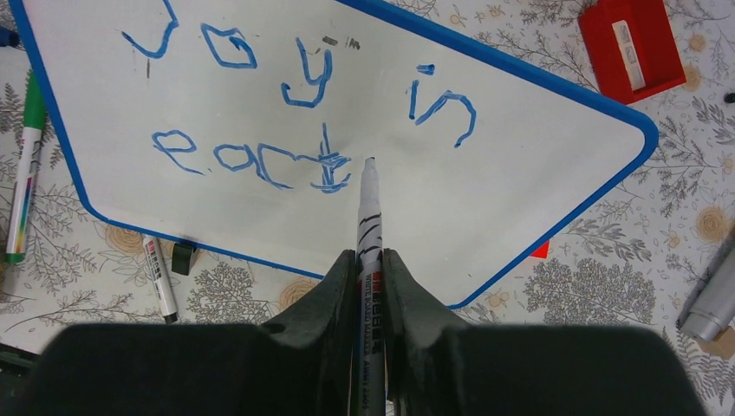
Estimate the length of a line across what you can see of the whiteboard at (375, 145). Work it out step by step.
Real size ≈ 30.1 cm
Endpoints: (37, 72), (603, 194)
Size in pixels = √((603 − 37)² + (194 − 72)²) = 579 px
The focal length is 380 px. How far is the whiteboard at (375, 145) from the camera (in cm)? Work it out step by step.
Depth = focal length × real size ÷ size in pixels = 380 × 30.1 ÷ 579 = 19.8 cm
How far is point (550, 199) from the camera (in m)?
0.217
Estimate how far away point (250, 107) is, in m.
0.186
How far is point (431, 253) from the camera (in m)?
0.268
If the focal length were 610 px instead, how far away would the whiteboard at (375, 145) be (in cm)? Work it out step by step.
Depth = focal length × real size ÷ size in pixels = 610 × 30.1 ÷ 579 = 31.7 cm
